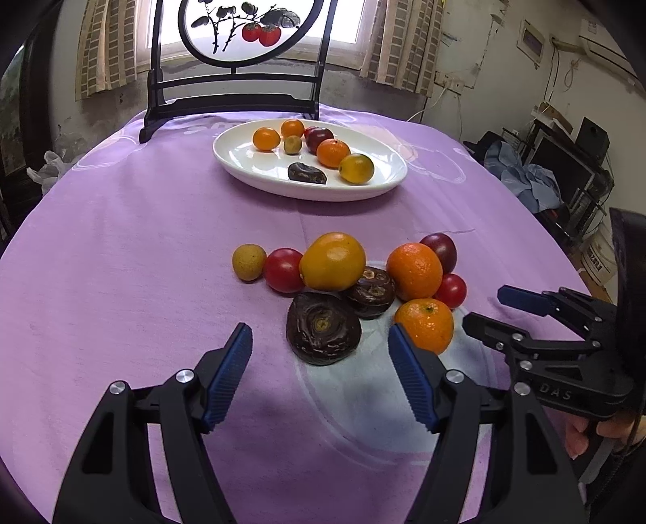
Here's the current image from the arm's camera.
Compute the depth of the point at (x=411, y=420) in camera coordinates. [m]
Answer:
0.123 m.
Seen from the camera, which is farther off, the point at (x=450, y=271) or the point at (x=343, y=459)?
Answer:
The point at (x=450, y=271).
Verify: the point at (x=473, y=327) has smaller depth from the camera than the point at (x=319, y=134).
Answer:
Yes.
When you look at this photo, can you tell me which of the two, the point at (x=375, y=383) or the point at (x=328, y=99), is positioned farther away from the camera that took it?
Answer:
The point at (x=328, y=99).
